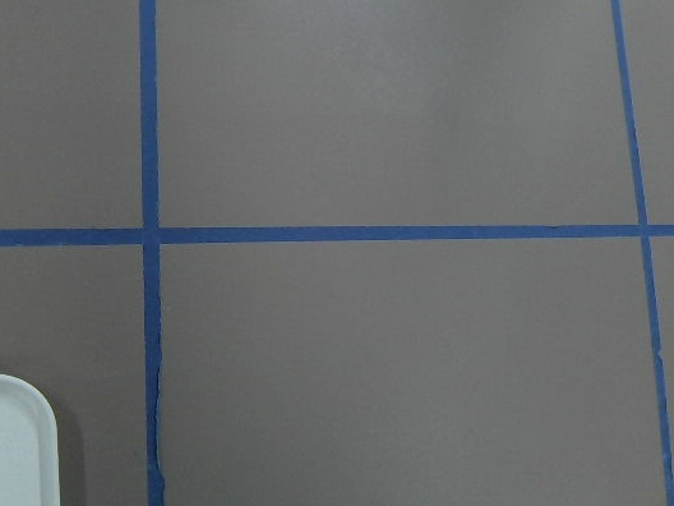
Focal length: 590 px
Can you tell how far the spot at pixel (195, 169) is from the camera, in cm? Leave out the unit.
37.7
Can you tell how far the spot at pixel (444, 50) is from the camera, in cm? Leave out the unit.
45.1
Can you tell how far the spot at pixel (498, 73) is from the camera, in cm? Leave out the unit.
46.7
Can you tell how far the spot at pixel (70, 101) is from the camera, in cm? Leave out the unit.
35.4
